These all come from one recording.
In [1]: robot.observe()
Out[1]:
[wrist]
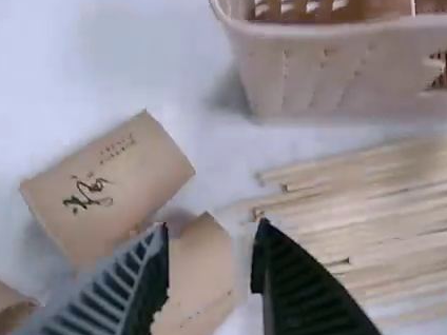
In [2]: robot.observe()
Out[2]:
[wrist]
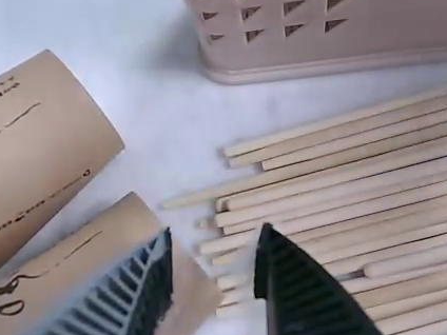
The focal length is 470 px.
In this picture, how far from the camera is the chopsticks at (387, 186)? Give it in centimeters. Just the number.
19.6
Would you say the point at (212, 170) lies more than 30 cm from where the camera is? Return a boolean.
false
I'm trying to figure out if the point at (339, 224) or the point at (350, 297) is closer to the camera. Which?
point at (350, 297)
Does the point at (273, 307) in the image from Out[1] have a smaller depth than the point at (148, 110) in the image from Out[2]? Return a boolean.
true
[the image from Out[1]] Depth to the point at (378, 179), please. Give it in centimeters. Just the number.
30.2
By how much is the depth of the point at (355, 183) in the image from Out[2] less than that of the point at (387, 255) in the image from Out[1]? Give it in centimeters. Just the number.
9.7
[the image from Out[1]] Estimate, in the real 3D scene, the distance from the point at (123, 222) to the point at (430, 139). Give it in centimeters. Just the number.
19.4
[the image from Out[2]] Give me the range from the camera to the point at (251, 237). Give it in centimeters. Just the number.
19.9
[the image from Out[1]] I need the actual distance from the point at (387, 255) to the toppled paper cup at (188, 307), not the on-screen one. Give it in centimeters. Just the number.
12.8
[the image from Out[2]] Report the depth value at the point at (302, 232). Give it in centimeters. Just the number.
19.6
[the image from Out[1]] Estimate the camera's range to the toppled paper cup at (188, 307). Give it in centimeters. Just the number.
24.8
